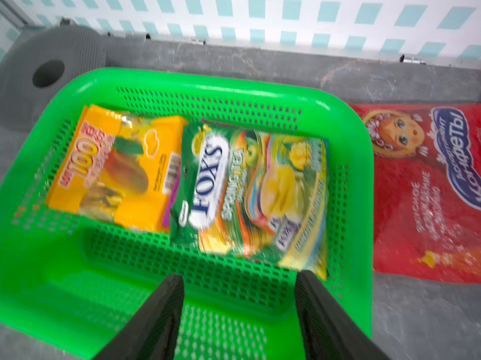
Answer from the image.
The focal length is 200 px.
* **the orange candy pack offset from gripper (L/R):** Left by 15.5 centimetres.
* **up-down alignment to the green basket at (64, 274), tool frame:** Down by 12.2 centimetres.
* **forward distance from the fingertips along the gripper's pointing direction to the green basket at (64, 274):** 10.4 centimetres.
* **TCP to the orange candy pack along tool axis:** 15.4 centimetres.
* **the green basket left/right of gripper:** Left.
